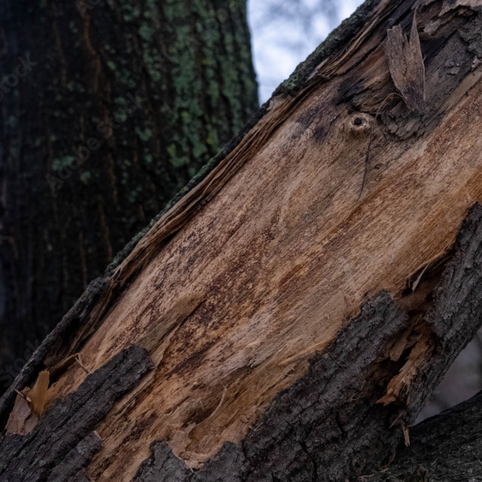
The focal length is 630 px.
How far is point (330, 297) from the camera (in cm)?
54.9
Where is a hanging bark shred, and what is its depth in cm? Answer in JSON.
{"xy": [407, 65], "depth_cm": 56.1}
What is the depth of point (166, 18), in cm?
83.3
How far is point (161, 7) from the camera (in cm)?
83.2
